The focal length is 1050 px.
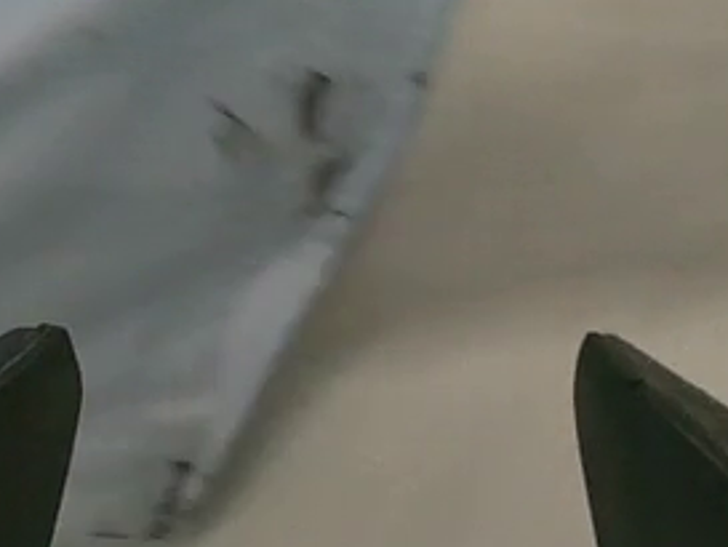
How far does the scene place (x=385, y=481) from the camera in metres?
0.324

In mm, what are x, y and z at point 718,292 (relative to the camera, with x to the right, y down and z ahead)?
(123, 6, 364)

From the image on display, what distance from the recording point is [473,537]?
1.072 feet

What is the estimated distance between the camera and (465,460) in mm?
331

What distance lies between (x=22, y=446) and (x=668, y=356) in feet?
0.881

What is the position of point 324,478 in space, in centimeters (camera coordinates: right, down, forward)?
(-1.2, 6.2, 31.9)

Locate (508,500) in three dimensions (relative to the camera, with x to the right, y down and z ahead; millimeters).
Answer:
(45, 71, 332)

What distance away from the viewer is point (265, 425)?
0.319 meters

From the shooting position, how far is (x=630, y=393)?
0.389 ft

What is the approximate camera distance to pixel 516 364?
0.342 meters

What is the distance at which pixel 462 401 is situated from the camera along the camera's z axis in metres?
0.335

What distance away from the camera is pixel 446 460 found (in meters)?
0.330

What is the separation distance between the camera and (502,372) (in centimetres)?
34.0
